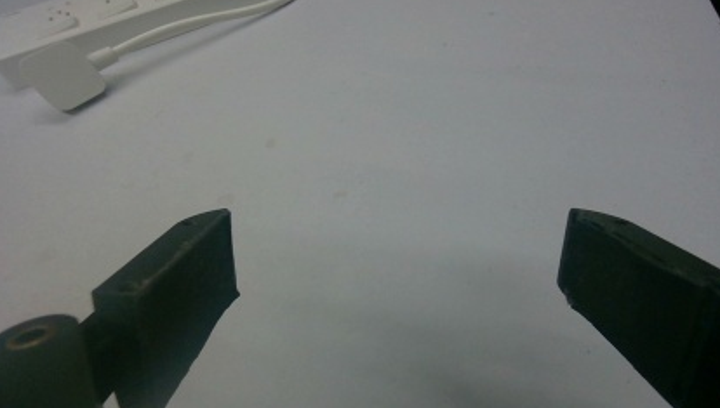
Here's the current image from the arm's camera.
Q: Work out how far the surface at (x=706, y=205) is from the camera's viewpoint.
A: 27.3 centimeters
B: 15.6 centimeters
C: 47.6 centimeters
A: B: 15.6 centimeters
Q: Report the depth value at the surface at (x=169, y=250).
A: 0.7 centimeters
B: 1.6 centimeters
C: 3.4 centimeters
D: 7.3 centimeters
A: D: 7.3 centimeters
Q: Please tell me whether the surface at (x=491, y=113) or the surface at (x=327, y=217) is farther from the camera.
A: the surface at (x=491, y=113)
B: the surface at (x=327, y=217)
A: A: the surface at (x=491, y=113)
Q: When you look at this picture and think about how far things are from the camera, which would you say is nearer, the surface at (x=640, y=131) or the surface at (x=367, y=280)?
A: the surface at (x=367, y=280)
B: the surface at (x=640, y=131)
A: A: the surface at (x=367, y=280)
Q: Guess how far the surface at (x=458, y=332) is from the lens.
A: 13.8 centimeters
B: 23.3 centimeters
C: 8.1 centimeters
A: A: 13.8 centimeters
